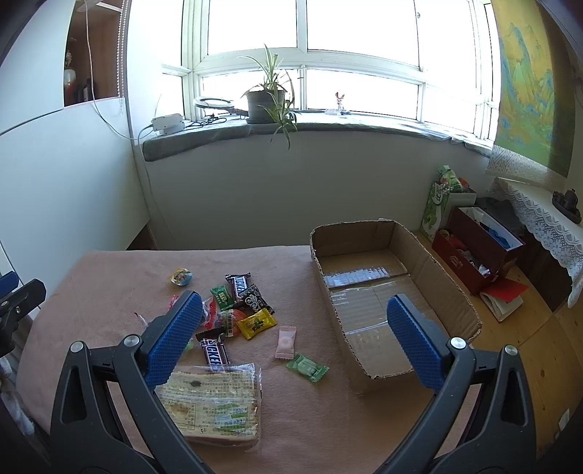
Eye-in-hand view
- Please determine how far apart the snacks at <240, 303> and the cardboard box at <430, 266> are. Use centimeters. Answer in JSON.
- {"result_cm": 28.6}
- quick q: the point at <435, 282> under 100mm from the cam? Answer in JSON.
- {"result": false}
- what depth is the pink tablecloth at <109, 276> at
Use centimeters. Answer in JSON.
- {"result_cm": 34.5}
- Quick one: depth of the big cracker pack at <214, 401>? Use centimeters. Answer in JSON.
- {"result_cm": 16.2}
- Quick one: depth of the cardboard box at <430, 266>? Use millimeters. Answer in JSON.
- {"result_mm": 294}
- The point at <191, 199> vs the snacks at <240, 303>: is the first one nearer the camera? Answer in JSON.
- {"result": false}
